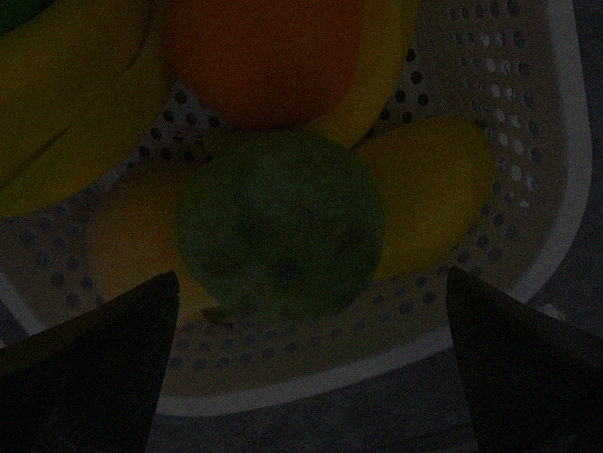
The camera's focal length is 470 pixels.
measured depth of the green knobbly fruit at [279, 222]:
0.138 m
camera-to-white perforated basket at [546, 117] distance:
0.168 m
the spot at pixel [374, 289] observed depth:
0.229 m
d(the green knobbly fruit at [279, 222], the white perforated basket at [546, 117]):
0.109 m
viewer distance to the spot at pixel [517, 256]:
0.189 m
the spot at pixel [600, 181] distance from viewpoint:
0.256 m
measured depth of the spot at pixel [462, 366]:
0.132 m
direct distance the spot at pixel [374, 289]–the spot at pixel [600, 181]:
0.148 m
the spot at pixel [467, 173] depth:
0.199 m
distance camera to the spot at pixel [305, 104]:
0.165 m
